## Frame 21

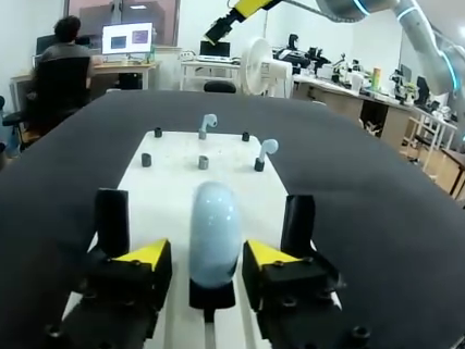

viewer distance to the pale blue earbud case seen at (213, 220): 9.4 cm.
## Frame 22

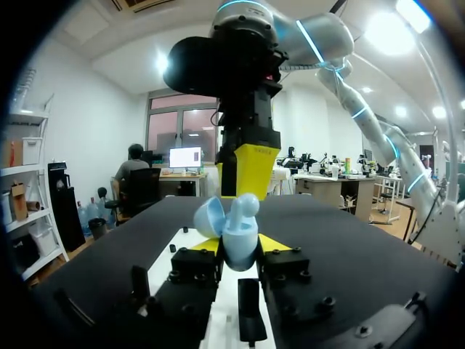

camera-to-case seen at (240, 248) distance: 9.2 cm.
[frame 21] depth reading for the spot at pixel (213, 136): 31.9 cm.
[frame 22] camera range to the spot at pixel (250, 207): 8.9 cm.
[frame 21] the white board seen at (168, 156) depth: 25.1 cm.
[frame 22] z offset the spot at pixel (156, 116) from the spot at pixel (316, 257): 264.5 cm.
